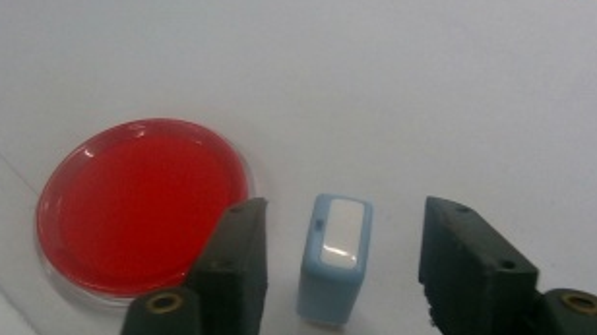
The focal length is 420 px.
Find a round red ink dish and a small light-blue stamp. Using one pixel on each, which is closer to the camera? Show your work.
Round red ink dish: at (138, 204), depth ≈ 15.5 cm
Small light-blue stamp: at (336, 258), depth ≈ 10.7 cm
Depths: 10.7 < 15.5
Closer: small light-blue stamp
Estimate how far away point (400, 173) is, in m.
0.181
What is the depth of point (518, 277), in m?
0.069
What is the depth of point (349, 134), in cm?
19.2
